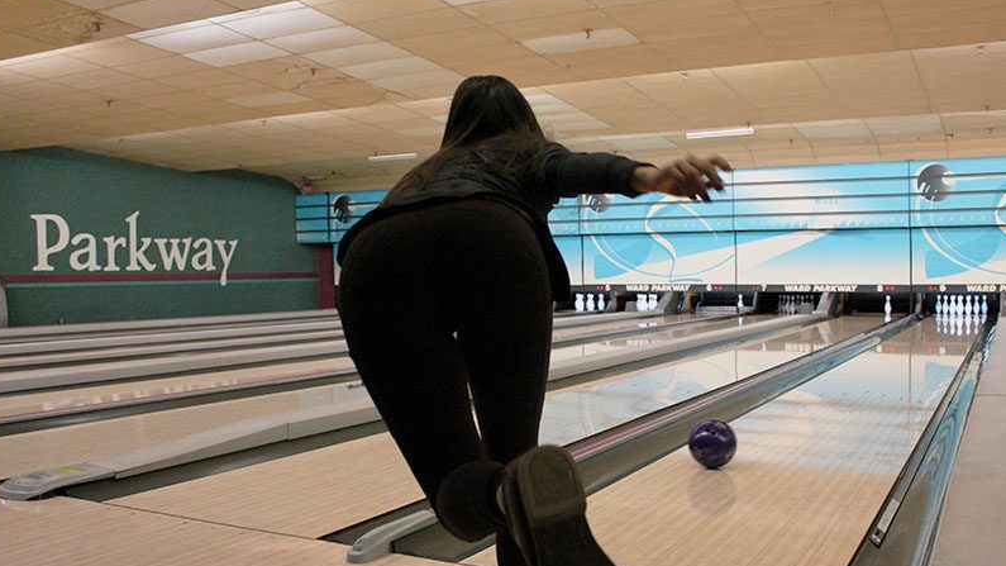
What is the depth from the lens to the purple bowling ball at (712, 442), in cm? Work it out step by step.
Opposite edges: (712, 419), (712, 470)
Actual span across the line of sight ~ 17.3 cm
Span in pixels = 470 - 419 = 51 px
Focal length ~ 940 px
Distance = focal length * actual span / span in pixels = 940 * 17.3 / 51 = 318.9 cm
